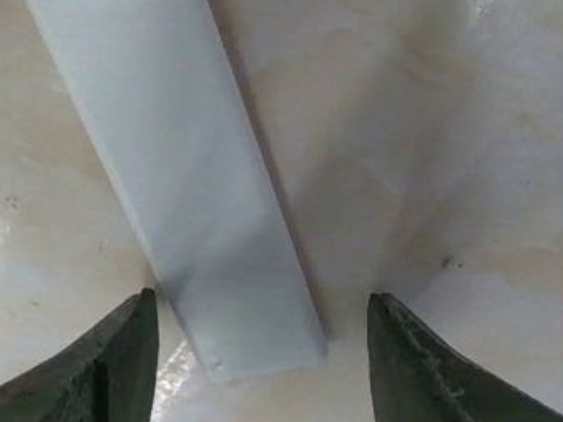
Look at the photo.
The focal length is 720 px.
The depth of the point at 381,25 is 12.0 cm.
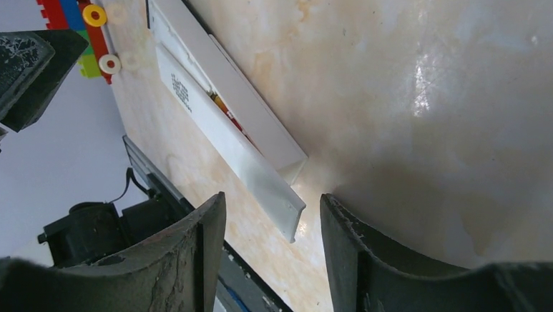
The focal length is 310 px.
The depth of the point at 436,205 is 10.2 cm.
